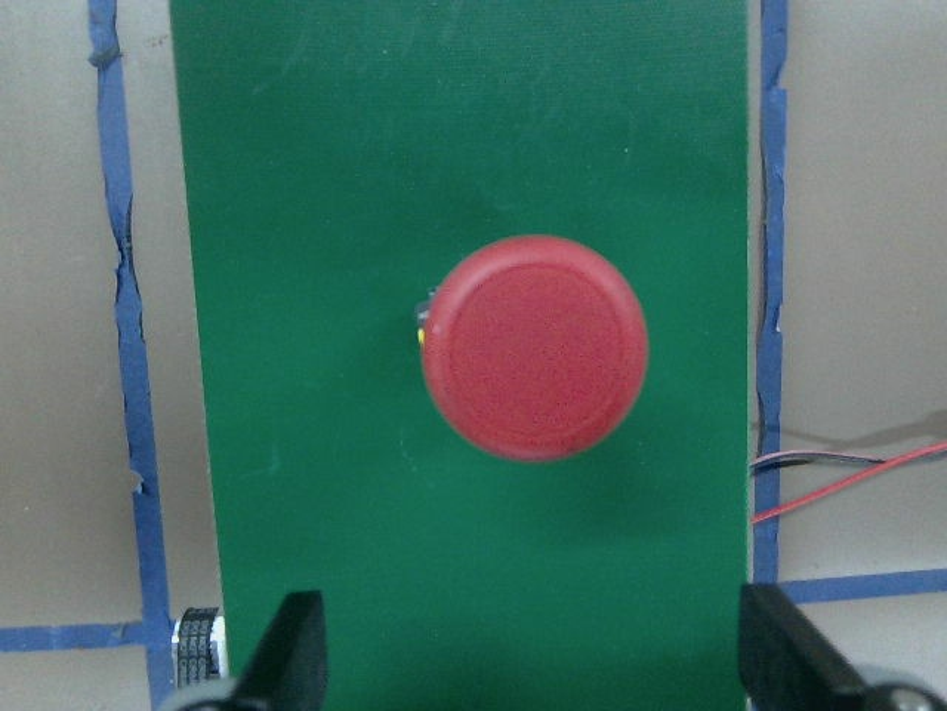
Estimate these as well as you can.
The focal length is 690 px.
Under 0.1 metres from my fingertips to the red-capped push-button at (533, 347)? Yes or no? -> Yes.
